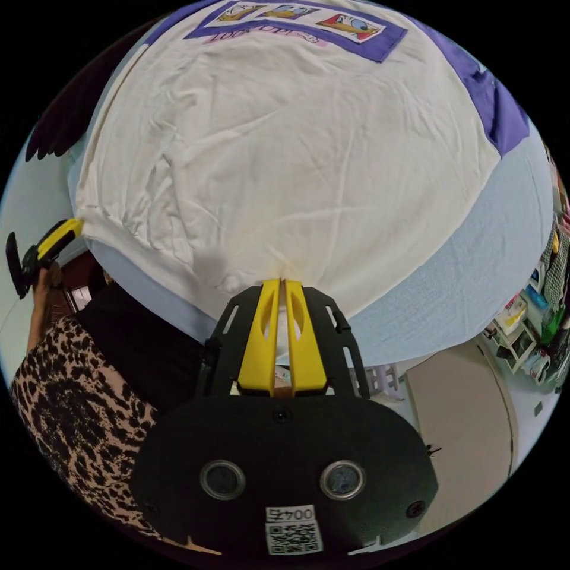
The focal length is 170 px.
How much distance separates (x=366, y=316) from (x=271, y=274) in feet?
0.524

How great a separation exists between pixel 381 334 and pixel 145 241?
1.426ft

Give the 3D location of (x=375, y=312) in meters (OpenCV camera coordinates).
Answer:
(0.140, 0.035, 0.234)

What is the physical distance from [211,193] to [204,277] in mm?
121

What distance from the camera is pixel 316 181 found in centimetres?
15.1

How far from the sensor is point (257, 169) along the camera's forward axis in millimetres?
149

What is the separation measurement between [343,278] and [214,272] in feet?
0.586

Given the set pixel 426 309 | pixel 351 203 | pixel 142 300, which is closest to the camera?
pixel 351 203

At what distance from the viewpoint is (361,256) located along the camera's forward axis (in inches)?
7.36

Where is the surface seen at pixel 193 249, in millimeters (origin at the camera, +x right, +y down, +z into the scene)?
(-130, -56, 208)

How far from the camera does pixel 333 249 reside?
18.9cm

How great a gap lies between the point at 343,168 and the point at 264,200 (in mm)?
92

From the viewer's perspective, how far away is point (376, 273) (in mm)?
192

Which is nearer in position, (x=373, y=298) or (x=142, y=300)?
(x=373, y=298)

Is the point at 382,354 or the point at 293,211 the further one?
the point at 382,354

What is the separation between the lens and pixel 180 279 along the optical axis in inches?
9.58

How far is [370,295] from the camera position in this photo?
0.680 ft

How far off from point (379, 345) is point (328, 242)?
22.6 cm

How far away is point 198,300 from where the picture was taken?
264 millimetres

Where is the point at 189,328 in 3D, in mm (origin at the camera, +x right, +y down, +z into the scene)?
(-221, 89, 333)

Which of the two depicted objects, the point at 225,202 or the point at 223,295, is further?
the point at 223,295

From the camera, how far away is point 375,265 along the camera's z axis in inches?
7.38

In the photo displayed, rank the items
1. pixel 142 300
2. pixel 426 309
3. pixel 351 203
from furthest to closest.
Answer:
pixel 142 300 > pixel 426 309 > pixel 351 203
